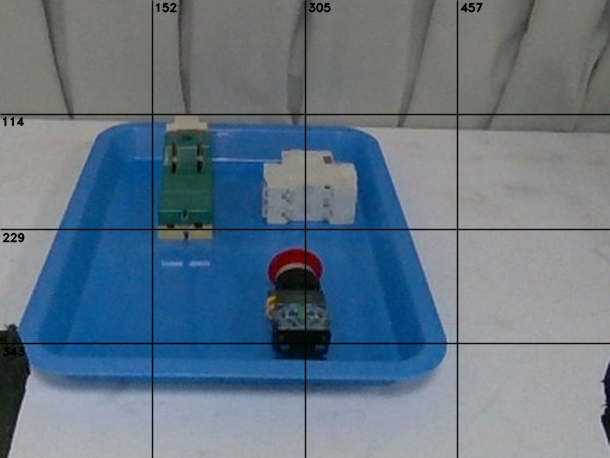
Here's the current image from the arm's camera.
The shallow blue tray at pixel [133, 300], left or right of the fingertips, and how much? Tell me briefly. My estimate is 84mm left.
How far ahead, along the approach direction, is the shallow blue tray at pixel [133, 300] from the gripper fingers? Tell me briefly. The shallow blue tray at pixel [133, 300]: 324mm.
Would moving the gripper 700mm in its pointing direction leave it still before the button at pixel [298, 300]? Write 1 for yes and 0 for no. 0
